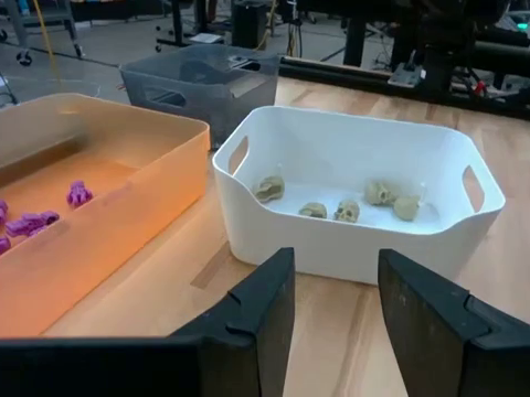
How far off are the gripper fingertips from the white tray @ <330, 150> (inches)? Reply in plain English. About 9.9 inches.
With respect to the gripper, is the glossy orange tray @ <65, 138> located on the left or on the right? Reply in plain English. It's left for the glossy orange tray @ <65, 138>.
